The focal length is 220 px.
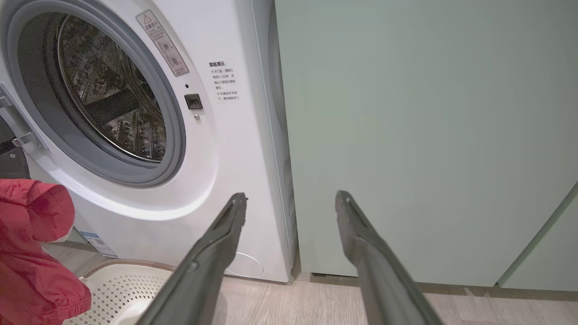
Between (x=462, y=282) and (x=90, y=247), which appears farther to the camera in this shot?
(x=90, y=247)

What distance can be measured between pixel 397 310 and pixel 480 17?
0.289 m

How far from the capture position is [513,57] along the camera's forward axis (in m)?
0.222

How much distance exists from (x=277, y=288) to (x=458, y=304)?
44.1 cm

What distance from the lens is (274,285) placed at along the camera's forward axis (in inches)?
22.96

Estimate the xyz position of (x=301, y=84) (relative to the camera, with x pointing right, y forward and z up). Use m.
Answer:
(0.018, 0.274, 0.098)

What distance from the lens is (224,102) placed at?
299mm

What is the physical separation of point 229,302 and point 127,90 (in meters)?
0.682

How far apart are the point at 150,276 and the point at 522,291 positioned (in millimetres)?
906

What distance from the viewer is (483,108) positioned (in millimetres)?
256

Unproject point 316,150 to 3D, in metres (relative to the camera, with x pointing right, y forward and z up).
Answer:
(0.042, 0.325, 0.019)

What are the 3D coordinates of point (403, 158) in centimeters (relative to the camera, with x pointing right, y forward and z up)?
(16.4, 31.0, 0.7)

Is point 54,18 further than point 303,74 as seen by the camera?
Yes

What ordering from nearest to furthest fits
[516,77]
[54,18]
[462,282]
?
1. [516,77]
2. [54,18]
3. [462,282]

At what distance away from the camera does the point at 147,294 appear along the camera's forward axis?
55.1 centimetres

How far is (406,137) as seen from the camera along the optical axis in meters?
0.292

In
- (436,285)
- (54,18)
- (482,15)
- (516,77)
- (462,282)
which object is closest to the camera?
(482,15)

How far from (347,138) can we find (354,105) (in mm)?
47

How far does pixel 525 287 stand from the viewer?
43.7 cm

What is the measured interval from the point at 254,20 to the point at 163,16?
119 mm

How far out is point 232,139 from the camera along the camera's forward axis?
1.086 ft

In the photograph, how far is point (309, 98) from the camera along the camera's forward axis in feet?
0.927
